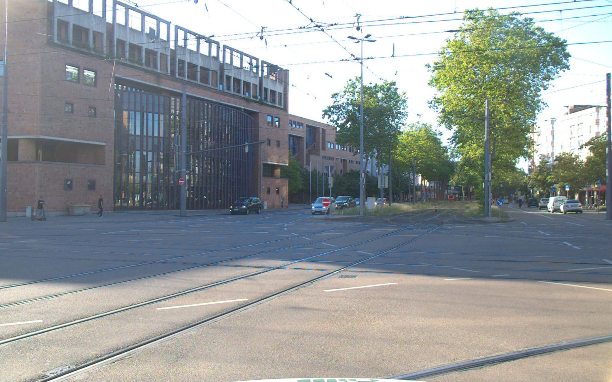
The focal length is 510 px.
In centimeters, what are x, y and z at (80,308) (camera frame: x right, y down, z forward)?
(-342, 172, 765)

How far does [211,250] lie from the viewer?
16201 millimetres

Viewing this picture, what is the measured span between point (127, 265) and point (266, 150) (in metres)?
60.8

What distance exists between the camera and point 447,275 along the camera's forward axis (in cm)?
1076

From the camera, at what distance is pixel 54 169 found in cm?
4499

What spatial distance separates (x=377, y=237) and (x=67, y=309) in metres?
15.1

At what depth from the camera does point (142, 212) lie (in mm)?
52233

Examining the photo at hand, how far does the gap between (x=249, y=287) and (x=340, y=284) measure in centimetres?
168

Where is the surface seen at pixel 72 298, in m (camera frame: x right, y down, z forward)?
(-3.96, 1.76, 8.54)

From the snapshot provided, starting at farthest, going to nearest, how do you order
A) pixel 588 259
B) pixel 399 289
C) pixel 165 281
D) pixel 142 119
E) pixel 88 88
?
pixel 142 119, pixel 88 88, pixel 588 259, pixel 165 281, pixel 399 289

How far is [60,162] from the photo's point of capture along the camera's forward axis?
5123 centimetres

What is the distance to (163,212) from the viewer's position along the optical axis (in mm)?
53550

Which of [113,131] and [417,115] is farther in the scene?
[113,131]

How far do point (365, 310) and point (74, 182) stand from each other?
148 ft

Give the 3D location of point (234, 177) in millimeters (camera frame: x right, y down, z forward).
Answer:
(-9248, -1174, 62164)

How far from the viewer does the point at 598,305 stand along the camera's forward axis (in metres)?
7.57

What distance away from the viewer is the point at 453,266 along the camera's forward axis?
478 inches

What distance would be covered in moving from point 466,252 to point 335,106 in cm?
3973

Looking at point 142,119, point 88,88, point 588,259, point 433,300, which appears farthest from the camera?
point 142,119

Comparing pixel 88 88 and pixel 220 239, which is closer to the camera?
pixel 220 239

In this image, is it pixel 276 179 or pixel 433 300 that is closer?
pixel 433 300

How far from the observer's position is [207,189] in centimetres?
5771

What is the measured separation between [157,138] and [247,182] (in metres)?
15.4
